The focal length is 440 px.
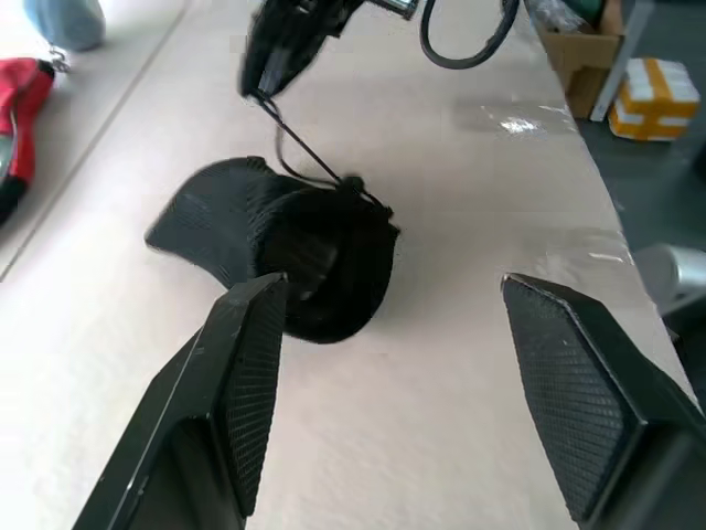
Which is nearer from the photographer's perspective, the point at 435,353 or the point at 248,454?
the point at 248,454

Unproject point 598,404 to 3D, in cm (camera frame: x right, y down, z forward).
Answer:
(3.7, 2.1, 6.5)

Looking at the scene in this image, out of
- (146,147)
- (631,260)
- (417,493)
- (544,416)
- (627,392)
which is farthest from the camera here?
(146,147)

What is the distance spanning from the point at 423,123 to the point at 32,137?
0.300m

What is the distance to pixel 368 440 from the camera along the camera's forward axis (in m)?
0.191

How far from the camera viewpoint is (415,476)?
18.0 cm

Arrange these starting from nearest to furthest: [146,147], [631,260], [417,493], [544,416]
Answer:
[544,416] < [417,493] < [631,260] < [146,147]

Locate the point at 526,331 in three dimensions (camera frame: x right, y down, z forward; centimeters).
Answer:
(3.7, 1.4, 9.1)

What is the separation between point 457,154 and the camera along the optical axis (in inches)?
12.09

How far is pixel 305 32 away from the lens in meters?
0.212

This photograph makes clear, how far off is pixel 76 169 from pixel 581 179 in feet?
1.166

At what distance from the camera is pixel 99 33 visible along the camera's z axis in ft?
1.367

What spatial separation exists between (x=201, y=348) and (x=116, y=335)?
0.186m

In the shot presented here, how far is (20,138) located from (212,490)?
1.189ft

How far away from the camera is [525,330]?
0.302 ft

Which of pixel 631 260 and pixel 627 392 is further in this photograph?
pixel 631 260

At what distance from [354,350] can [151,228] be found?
14.0cm

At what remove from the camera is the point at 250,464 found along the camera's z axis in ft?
0.231

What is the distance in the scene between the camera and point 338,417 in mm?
197

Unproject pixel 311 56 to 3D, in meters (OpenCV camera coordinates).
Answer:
(-0.022, -0.109, 0.225)

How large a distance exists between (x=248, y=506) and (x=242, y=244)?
139 millimetres

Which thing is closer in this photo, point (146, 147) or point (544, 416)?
point (544, 416)

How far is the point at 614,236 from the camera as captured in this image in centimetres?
25.3
